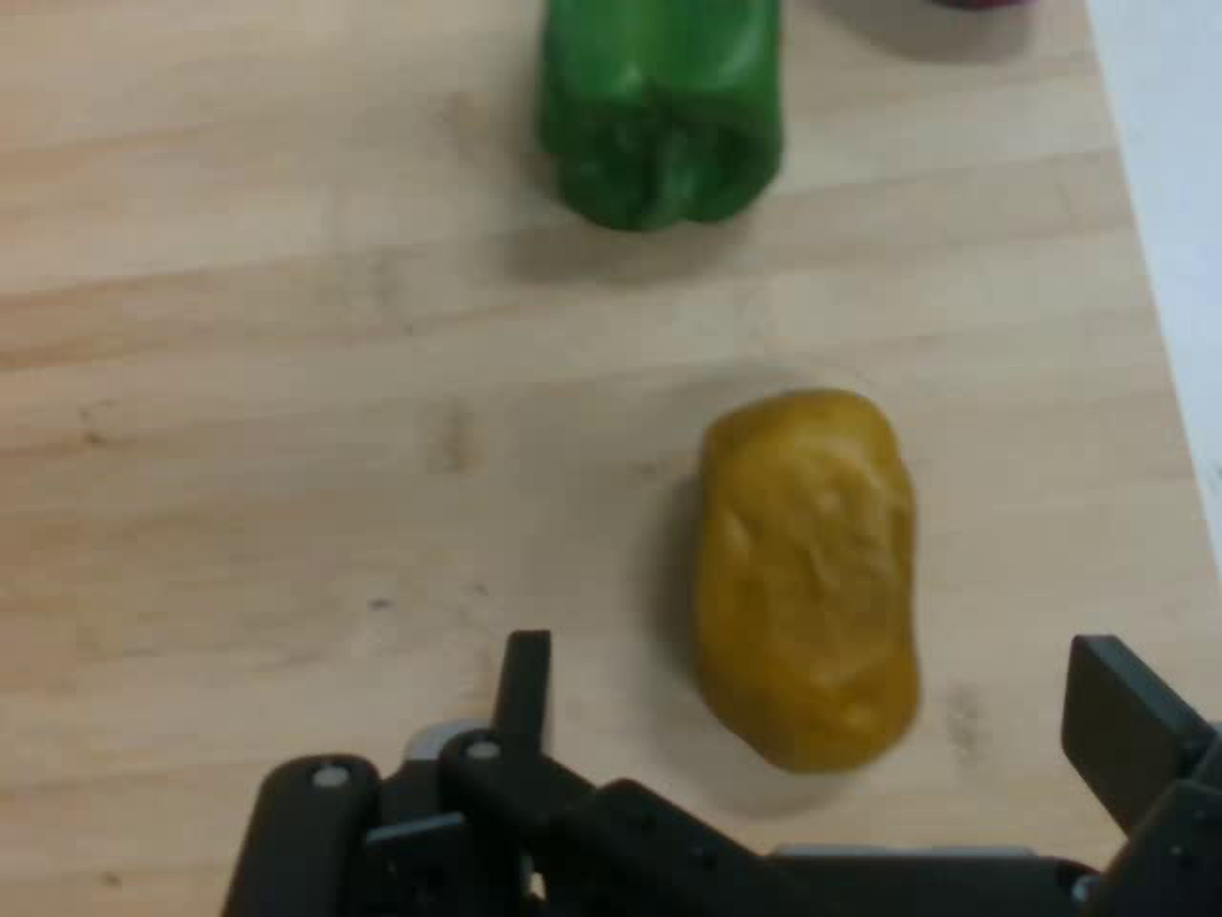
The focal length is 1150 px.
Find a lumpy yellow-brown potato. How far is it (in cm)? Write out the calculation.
Position in the image: (806, 572)
Edge pixels: (799, 390), (808, 772)
Span in the image = sqrt((808 - 799)**2 + (772 - 390)**2) = 382 px
Real span ~ 9.3 cm
Distance from the camera = focal length * real span / span in the image = 1150 * 9.3 / 382 = 28.0 cm
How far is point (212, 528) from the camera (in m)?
0.33
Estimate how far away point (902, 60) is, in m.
0.35
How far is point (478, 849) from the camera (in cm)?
12.4
